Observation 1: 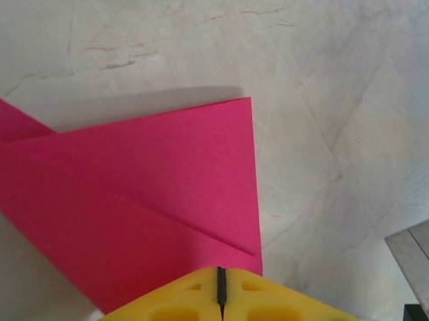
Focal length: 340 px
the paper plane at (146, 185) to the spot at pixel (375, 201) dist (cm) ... 16.3
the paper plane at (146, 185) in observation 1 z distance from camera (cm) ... 9.6
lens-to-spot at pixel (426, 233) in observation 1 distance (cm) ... 11.8
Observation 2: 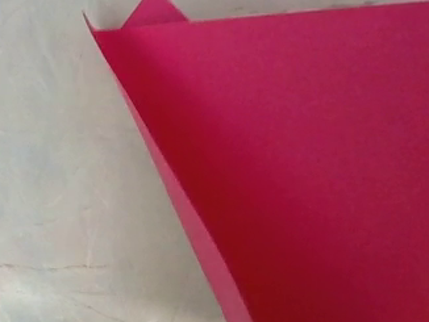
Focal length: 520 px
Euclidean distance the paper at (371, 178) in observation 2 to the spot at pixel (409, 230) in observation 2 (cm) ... 1.2
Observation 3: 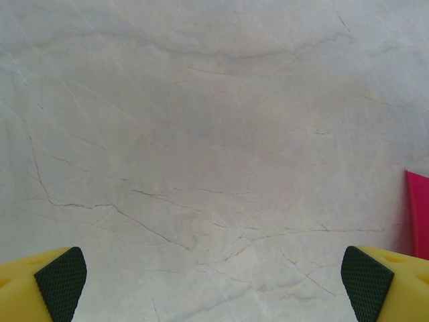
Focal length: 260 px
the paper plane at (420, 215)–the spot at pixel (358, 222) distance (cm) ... 6.3
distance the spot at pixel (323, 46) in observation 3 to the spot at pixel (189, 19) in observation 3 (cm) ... 12.4
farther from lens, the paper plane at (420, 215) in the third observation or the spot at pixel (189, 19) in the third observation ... paper plane at (420, 215) in the third observation
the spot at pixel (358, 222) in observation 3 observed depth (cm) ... 22.3
